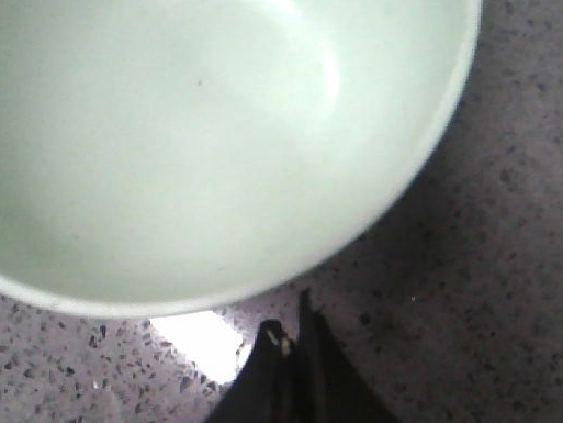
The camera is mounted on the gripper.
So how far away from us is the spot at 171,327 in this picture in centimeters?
15.4cm.
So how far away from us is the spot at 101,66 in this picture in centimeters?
15.0cm.
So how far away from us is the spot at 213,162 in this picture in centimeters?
15.2cm.
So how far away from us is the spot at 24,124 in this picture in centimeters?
13.9cm.
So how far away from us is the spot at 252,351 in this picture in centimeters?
9.7cm.
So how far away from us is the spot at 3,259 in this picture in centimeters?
11.0cm.
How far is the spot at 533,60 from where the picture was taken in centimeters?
16.0cm.
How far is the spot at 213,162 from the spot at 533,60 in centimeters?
9.9cm.
